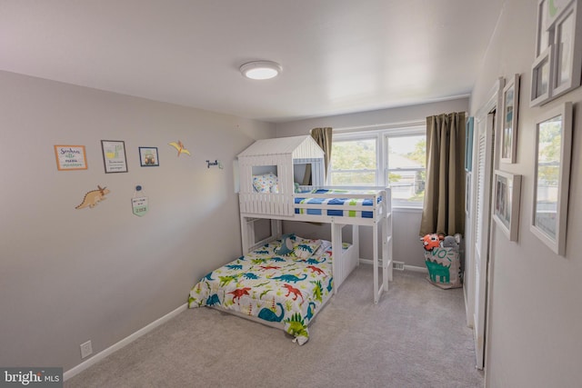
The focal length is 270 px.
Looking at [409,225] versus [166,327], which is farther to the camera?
[409,225]

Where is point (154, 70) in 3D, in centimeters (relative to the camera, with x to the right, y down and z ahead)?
(-98, -88, 197)

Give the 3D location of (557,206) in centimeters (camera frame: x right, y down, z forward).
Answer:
(64, 3, 66)

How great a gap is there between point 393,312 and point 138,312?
8.48 feet

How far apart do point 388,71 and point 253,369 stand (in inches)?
103

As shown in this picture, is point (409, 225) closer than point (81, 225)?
No

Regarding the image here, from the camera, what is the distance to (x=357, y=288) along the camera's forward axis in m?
3.47

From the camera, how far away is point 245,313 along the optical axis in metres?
2.85

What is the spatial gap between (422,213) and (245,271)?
245cm

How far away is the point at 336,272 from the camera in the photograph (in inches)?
132

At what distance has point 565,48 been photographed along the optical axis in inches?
24.6

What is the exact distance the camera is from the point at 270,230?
4590mm

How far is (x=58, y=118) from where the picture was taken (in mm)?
2117

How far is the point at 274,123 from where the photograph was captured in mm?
4699

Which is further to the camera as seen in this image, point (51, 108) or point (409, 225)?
point (409, 225)

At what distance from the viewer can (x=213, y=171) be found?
3.51m

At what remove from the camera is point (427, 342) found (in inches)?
94.9

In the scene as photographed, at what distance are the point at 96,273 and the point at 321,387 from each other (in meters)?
2.05

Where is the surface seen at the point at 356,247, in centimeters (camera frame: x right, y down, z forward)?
(100, 81, 415)

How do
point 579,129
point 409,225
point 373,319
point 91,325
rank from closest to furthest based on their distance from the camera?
point 579,129 → point 91,325 → point 373,319 → point 409,225

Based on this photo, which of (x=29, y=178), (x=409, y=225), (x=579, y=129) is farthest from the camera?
(x=409, y=225)

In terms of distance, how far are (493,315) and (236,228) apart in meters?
3.05

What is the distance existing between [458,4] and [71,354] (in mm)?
3488
